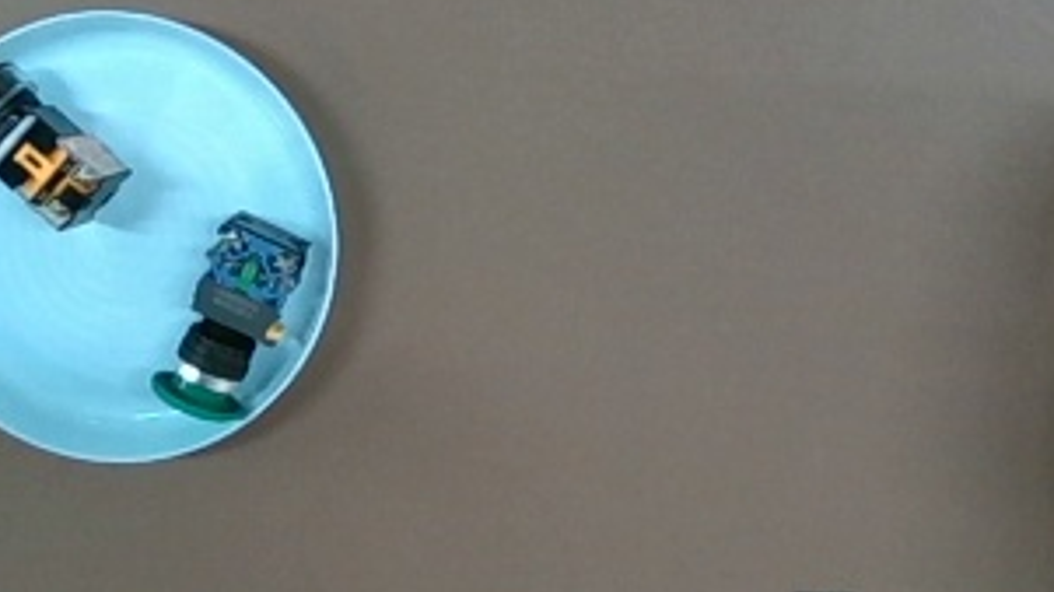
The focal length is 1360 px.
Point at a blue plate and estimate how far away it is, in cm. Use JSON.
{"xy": [40, 324], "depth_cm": 57.2}
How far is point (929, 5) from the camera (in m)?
0.54
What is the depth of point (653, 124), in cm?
54.9
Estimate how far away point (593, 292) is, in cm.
55.7
